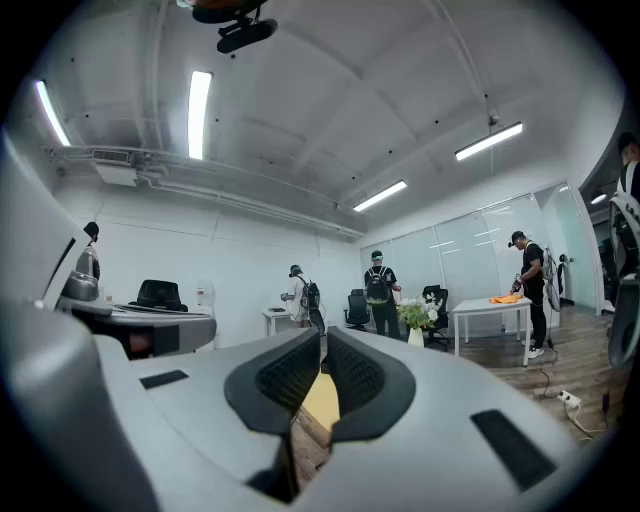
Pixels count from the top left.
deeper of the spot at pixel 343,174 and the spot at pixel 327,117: The spot at pixel 343,174.
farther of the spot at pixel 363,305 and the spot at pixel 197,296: The spot at pixel 363,305.
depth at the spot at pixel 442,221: 9.2 feet.
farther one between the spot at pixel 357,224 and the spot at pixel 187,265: The spot at pixel 357,224.
